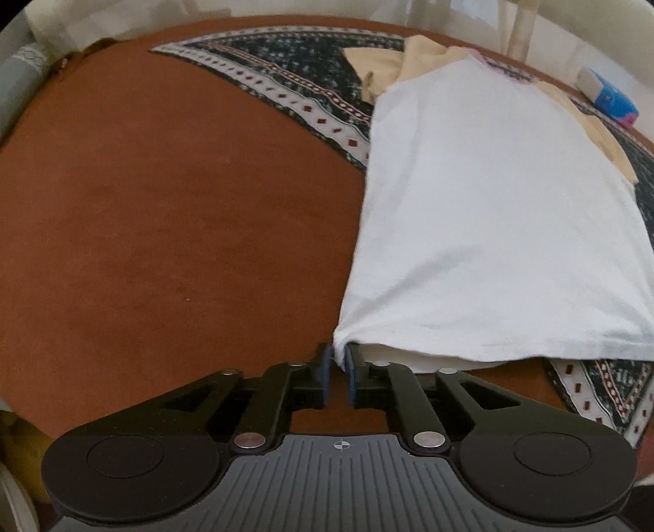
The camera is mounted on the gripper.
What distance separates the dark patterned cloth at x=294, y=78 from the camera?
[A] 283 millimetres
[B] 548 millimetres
[A] 283 millimetres
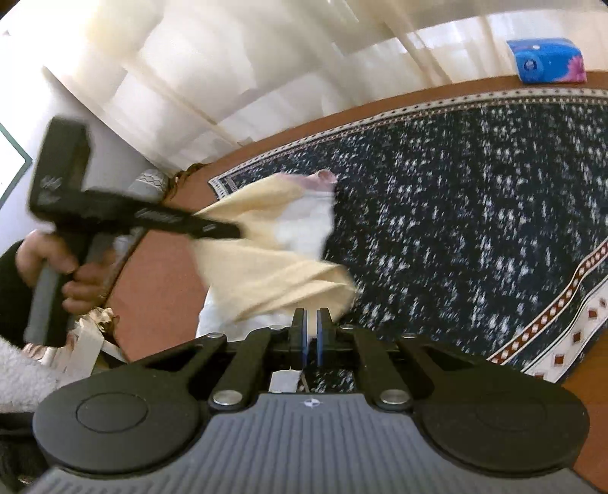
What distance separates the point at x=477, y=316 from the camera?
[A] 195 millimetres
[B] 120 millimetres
[A] 195 millimetres
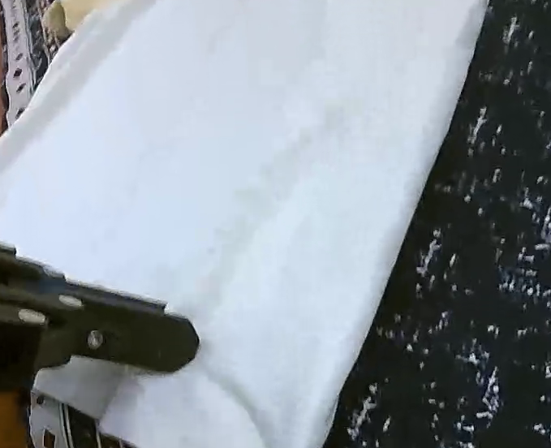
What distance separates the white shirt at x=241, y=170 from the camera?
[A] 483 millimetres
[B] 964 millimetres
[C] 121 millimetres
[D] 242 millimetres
[D] 242 millimetres
